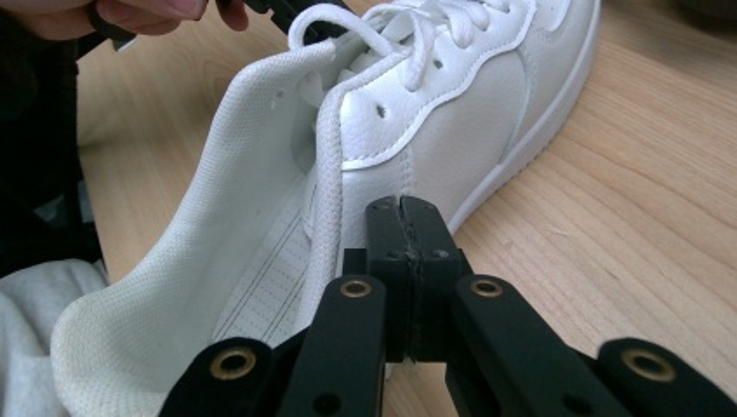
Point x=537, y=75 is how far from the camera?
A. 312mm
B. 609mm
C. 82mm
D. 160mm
D.
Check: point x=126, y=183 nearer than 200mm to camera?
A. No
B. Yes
A.
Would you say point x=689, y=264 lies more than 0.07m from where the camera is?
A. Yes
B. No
A.
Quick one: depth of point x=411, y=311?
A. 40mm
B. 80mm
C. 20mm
B.
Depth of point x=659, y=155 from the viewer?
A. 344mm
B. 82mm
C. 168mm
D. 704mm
C.
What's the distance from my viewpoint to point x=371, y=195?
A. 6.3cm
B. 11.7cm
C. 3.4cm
B.
